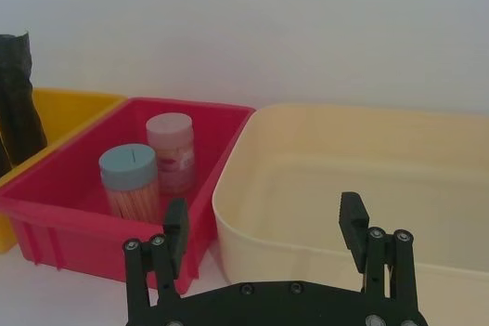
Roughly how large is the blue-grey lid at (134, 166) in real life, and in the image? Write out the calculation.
Physical size ~ 4.6 cm
Endpoints: (101, 171), (155, 163)
Apparent size = sqrt((155 - 101)**2 + (171 - 163)**2) = 55 px
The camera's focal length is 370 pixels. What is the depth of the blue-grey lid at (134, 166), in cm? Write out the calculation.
Distance from the camera = focal length * physical size / apparent size = 370 * 4.6 / 55 = 30.9 cm
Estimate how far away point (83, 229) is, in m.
0.272
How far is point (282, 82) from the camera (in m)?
0.526
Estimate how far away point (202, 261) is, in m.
0.332
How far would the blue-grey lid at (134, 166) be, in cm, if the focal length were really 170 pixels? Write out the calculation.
Distance from the camera = focal length * physical size / apparent size = 170 * 4.6 / 55 = 14.2 cm
